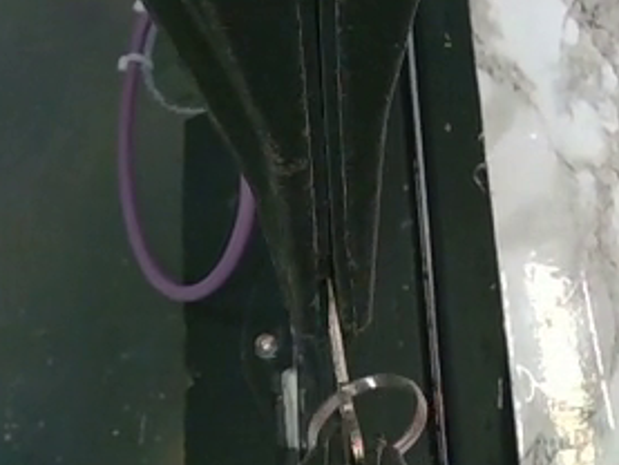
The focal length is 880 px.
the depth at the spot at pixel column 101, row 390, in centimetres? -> Roughly 45.0 centimetres from the viewpoint.
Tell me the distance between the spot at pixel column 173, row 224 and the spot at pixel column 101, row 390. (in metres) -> Roughly 0.092 metres in a straight line.
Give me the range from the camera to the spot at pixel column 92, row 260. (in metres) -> Maybe 0.485 metres.
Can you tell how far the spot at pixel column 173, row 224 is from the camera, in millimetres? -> 462 millimetres from the camera.
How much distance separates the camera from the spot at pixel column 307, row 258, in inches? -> It's roughly 5.4 inches from the lens.
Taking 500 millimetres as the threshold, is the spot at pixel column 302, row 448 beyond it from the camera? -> no
